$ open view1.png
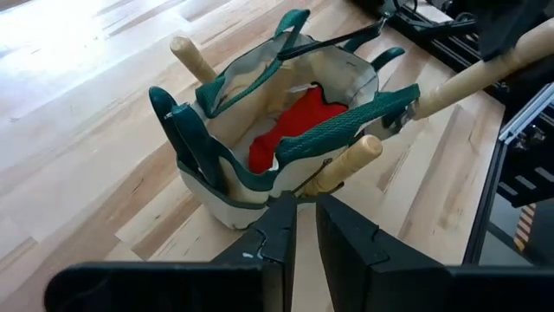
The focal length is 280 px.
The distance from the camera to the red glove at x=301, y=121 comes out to 12 in.
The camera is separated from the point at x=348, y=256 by 3 in.
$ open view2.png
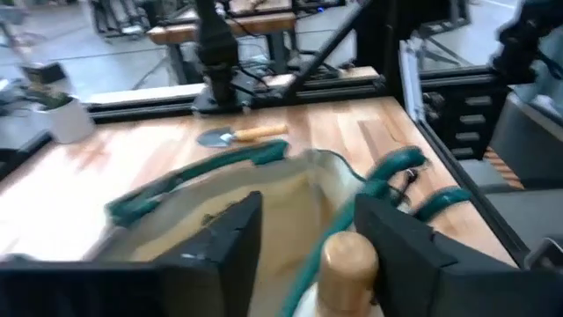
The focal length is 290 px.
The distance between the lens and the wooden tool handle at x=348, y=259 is 3 in.
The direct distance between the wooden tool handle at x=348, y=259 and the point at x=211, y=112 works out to 22 in.
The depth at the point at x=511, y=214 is 54 in.
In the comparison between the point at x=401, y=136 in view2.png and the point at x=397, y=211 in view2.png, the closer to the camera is the point at x=397, y=211 in view2.png.
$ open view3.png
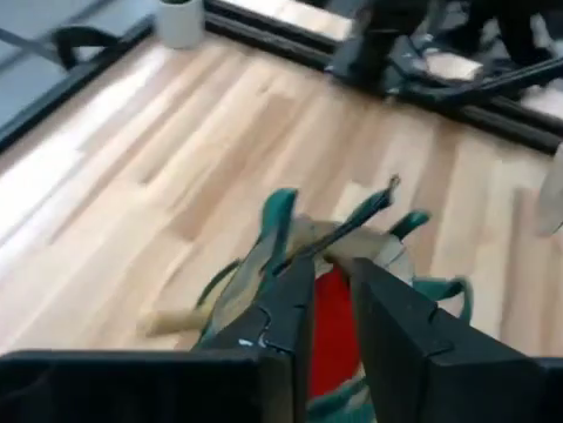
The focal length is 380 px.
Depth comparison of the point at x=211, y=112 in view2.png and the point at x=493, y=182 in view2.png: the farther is the point at x=493, y=182 in view2.png.
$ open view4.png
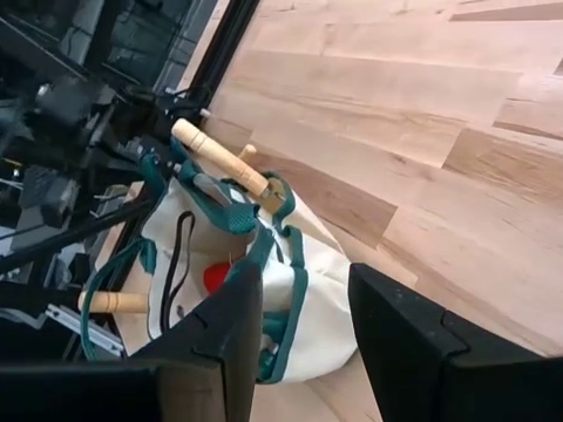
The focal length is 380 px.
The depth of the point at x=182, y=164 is 13 in.
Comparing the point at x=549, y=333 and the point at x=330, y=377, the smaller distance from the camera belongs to the point at x=549, y=333.
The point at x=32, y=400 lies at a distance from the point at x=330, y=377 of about 13 in.
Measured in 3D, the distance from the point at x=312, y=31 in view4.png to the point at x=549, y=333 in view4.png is 18 in.
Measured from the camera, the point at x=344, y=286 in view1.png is 3 in away.
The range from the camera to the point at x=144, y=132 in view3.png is 21 in.
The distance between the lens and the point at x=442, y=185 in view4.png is 12 in.
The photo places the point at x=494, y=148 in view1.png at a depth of 20 in.
